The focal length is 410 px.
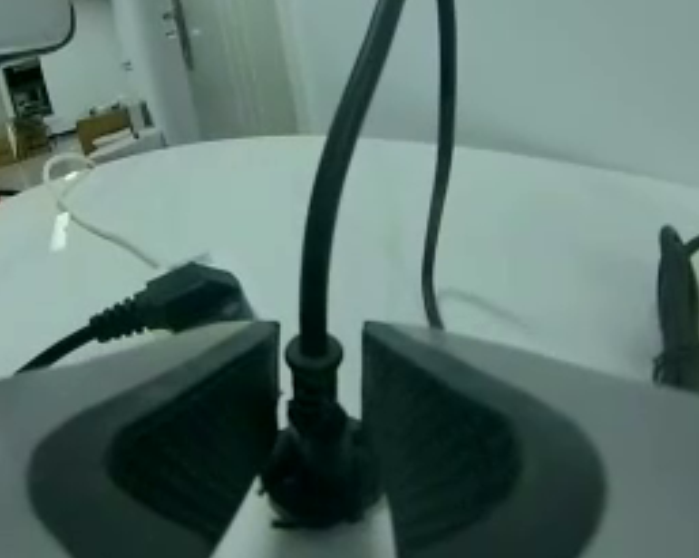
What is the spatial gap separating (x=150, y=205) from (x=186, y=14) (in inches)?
40.59

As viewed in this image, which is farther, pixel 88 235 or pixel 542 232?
pixel 88 235

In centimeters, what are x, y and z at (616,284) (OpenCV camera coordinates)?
(14.2, 1.1, 21.1)

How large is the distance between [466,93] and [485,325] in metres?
0.26

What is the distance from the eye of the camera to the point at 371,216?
1.028 ft

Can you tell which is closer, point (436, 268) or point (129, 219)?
point (436, 268)

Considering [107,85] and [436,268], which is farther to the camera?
[107,85]

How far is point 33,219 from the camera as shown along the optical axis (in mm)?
387

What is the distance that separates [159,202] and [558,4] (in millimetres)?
400

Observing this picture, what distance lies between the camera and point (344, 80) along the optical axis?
1.713ft

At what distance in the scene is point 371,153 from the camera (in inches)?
16.13

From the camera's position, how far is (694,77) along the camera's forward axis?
0.666ft

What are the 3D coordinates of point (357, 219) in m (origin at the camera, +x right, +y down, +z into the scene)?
(0.006, -0.044, 0.315)

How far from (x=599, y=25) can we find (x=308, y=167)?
29.3 centimetres

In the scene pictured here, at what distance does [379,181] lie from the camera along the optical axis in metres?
0.36

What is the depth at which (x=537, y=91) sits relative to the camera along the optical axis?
12.03 inches

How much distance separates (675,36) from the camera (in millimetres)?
197

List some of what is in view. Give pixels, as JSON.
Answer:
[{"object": "floppy cord", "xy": [327, 194]}]
